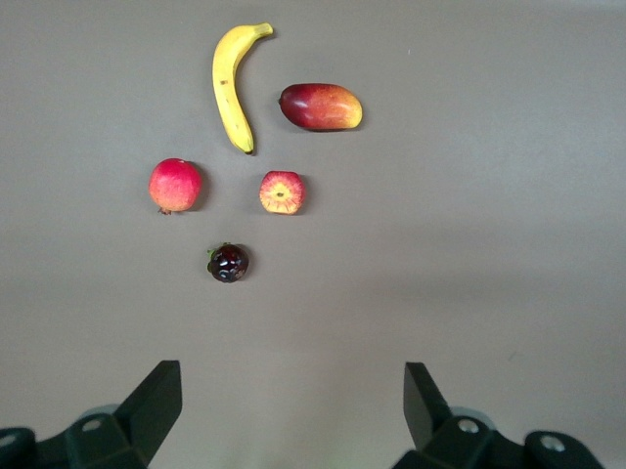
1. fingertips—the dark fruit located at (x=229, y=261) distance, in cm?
My estimate: 43.4 cm.
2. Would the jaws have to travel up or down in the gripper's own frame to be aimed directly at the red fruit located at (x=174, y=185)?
For pointing at the red fruit located at (x=174, y=185), the required vertical shift in the tool frame is up.
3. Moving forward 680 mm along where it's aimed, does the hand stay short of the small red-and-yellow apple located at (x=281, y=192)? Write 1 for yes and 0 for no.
0
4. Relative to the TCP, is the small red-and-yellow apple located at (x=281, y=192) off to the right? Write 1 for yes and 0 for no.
0
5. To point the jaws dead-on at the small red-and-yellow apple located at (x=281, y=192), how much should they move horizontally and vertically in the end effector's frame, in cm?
Move the gripper 4.1 cm to the left and 9.4 cm up.
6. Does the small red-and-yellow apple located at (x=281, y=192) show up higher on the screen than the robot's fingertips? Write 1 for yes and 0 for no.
1.
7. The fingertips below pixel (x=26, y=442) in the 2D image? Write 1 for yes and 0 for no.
0.
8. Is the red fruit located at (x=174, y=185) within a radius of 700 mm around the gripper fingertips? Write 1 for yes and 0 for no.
1
